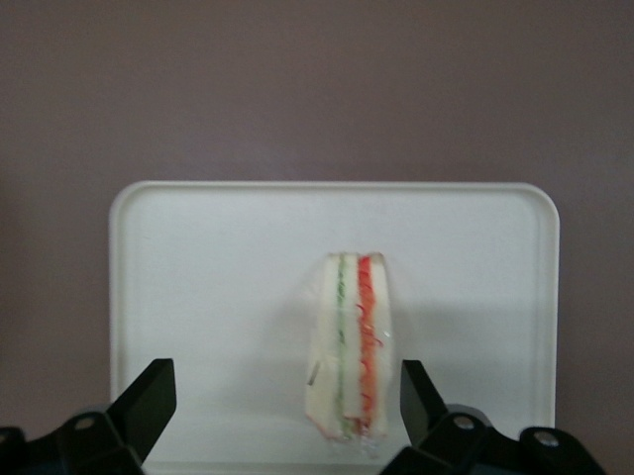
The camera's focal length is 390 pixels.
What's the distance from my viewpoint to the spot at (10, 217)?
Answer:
13.2 inches.
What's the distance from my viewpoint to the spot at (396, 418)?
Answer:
13.1 inches.
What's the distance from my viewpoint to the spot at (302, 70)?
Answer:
13.0 inches.
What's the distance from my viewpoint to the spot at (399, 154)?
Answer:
12.9 inches.
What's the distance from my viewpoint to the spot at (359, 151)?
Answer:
13.0 inches.
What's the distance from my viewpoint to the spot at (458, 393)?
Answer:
13.0 inches.
